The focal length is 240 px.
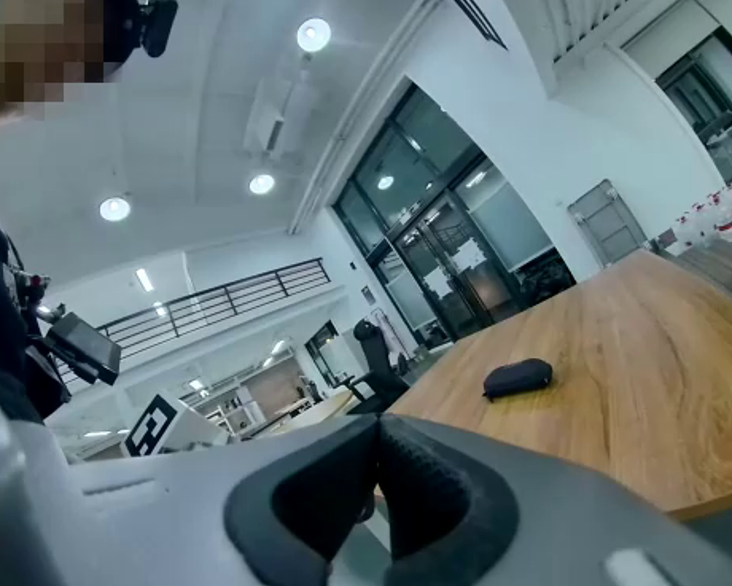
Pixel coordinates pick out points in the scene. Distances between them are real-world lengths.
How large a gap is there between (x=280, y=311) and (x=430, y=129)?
4.52 meters

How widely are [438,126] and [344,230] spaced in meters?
3.03

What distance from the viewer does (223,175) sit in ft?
14.56

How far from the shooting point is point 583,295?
62.6 centimetres

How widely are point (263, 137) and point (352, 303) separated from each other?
3961 mm

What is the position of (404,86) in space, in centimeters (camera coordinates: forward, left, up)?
(347.4, -63.4, 366.3)

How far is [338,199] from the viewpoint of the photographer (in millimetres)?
5727

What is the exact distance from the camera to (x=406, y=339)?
5.11m

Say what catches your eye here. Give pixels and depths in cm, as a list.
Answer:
- case (517, 376): 40.6 cm

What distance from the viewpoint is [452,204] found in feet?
12.17

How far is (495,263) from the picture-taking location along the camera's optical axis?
3.51 metres

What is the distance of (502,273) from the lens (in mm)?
3472

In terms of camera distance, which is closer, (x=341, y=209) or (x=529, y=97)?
(x=529, y=97)

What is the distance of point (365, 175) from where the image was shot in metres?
5.01

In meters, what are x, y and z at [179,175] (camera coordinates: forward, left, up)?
(3.830, 3.682, 2.285)

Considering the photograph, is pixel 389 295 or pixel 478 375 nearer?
pixel 478 375

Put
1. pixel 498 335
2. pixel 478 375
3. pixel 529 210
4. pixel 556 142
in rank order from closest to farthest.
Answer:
1. pixel 478 375
2. pixel 498 335
3. pixel 556 142
4. pixel 529 210

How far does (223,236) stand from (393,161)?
415.5 centimetres
